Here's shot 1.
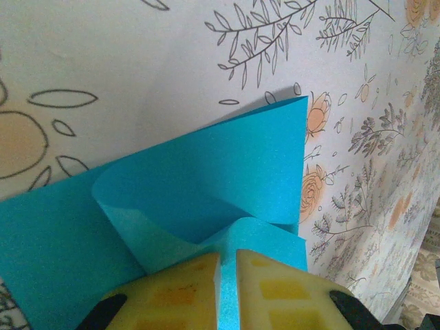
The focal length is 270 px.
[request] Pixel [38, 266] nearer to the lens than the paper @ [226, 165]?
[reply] yes
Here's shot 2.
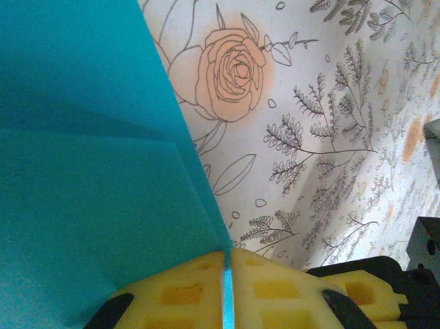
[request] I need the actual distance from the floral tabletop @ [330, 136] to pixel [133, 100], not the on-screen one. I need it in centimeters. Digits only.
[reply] 9.9
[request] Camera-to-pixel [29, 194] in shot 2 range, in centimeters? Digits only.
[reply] 4.9
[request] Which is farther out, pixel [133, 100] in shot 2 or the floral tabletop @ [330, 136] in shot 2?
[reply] floral tabletop @ [330, 136] in shot 2
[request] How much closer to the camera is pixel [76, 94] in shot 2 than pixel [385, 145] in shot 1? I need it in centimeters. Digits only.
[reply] 14.2
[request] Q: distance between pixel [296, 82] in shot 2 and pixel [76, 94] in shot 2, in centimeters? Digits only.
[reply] 7.5
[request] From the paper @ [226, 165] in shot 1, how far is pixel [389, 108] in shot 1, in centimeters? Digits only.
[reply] 14.8
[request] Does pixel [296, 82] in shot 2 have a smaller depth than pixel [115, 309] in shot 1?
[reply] no
